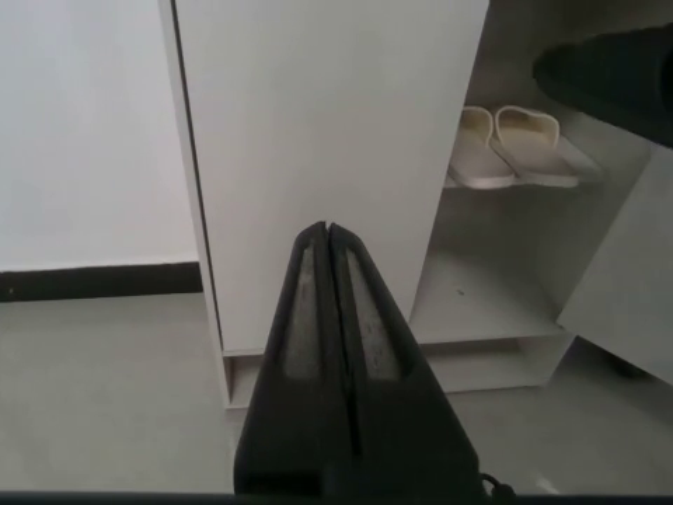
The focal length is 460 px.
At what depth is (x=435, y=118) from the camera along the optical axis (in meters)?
0.40

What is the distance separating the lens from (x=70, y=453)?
596mm

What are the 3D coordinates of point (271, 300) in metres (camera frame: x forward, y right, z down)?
(0.501, -0.072, 0.053)

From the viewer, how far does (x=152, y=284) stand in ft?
2.58

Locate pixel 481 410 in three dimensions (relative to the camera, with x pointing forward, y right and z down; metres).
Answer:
(0.708, 0.215, 0.236)

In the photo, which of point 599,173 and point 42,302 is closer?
point 599,173

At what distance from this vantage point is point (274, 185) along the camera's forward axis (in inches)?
16.09

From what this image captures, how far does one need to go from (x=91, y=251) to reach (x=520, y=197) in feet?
2.30

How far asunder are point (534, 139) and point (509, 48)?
0.16 meters

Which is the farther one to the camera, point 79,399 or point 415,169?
point 79,399

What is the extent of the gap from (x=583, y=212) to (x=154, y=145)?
1.916 feet

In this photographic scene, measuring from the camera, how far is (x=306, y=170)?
0.41 metres

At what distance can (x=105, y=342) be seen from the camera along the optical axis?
72.2 centimetres

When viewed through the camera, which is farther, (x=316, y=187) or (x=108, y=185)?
(x=108, y=185)

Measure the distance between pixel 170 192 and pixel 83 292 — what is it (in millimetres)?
258

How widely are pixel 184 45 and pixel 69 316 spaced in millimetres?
615

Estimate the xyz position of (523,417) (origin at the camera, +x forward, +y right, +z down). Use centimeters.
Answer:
(70.8, 27.6, 24.5)

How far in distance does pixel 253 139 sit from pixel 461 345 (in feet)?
1.75

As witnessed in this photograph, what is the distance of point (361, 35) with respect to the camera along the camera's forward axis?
1.129 feet

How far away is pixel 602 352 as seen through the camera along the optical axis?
81.9 cm

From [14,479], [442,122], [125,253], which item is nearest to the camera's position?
[442,122]

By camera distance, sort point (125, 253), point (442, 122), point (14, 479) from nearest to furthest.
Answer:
point (442, 122)
point (14, 479)
point (125, 253)

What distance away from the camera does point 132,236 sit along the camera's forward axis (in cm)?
72.9
